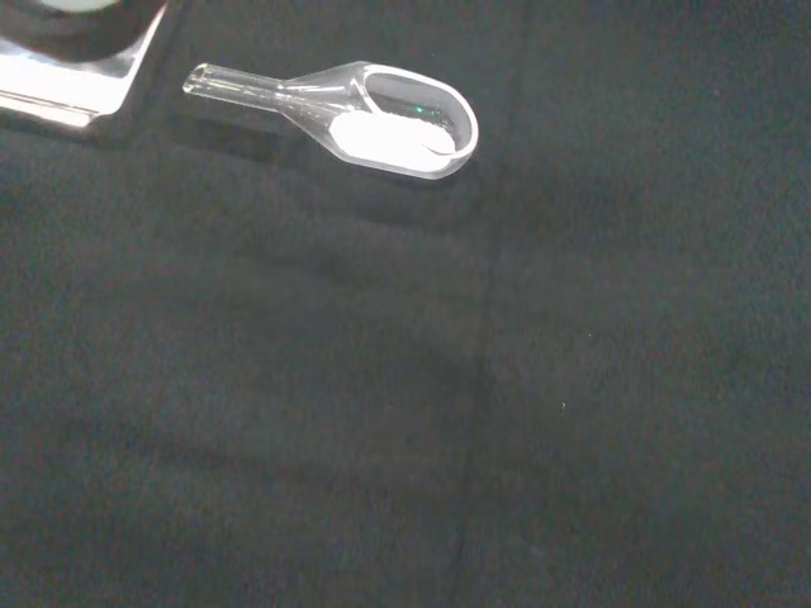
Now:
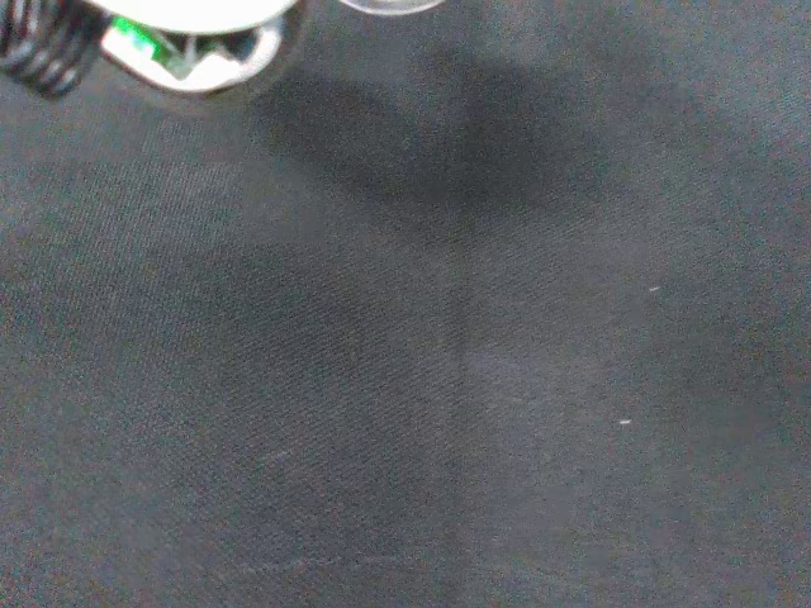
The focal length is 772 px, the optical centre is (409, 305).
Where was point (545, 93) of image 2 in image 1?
[545, 209]
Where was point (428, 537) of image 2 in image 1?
[462, 442]
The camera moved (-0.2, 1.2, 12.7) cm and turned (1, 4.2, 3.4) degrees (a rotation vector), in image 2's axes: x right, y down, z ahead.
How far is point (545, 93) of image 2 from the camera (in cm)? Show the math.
Match in image 1: (545, 209)
Lens distortion: small
With the camera's turn undone = (545, 209) rotated by (-1, -4.2, -3.4) degrees = (482, 217)
Parallax in y = 217 - 93 = 124 px
Pixels from centre = 217 - 305 = -88 px
Depth = (focal length * move down - pixels from centre * move ahead) / parallax = (772 * 1.2 - (-88) * 12.7) / 124 = (926.4 - (-1117.6)) / 124 = 2044 / 124 = 16.5 cm
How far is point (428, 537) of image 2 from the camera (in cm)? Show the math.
Match in image 1: (462, 442)
Lens distortion: small
With the camera's turn undone = (462, 442) rotated by (-1, -4.2, -3.4) degrees = (414, 454)
Parallax in y = 454 - 537 = -83 px
Pixels from centre = 454 - 305 = 149 px
Depth = (focal length * move down - pixels from centre * move ahead) / parallax = (772 * 1.2 - 149 * 12.7) / (-83) = (926.4 - 1892.3) / (-83) = -965.9 / (-83) = 11.6 cm
